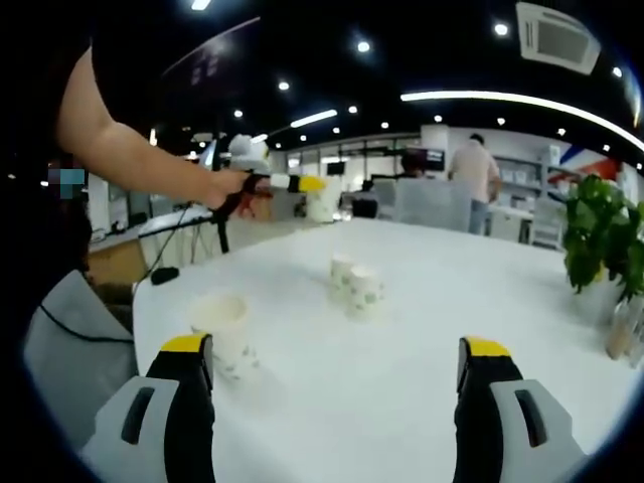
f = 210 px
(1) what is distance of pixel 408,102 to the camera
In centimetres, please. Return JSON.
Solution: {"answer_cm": 357.9}
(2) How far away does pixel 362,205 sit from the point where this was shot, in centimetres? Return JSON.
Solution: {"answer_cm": 454.3}
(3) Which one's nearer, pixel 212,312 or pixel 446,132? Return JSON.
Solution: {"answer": "pixel 212,312"}
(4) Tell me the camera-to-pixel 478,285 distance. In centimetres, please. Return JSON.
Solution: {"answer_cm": 42.0}
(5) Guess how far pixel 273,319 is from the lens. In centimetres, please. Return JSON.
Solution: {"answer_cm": 34.5}
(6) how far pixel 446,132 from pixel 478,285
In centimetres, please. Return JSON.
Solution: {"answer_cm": 516.0}
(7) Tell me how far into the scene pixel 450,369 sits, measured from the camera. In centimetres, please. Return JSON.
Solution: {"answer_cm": 21.3}
